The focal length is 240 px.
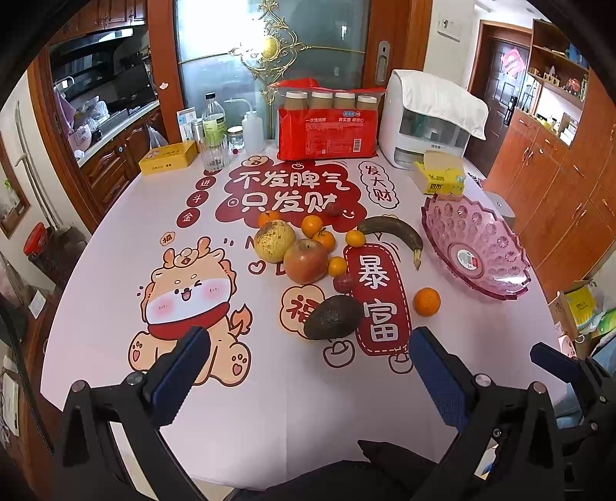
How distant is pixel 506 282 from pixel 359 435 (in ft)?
1.274

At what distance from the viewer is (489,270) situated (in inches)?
15.50

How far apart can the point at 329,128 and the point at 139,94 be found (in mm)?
1937

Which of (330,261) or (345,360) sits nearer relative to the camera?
(345,360)

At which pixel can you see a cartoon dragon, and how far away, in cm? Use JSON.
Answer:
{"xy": [189, 301], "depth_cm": 34.7}

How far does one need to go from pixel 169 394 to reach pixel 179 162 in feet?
2.338

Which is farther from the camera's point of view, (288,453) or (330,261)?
(330,261)

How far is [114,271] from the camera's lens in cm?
37.3

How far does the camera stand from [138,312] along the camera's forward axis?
0.326 m

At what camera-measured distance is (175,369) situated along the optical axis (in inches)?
2.96

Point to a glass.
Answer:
(216, 154)

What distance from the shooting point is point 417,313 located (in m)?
0.347

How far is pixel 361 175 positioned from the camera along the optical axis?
0.586m

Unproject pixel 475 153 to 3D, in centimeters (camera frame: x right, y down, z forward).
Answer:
(225.0, -143.5, 232.5)

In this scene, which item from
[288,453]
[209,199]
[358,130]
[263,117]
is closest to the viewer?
[288,453]

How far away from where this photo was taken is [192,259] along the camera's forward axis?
0.398 meters

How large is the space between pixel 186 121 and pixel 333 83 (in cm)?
49.8

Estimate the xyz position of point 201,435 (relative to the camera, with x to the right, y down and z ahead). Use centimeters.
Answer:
(-13.7, 22.7, 22.4)

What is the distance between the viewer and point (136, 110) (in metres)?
1.270
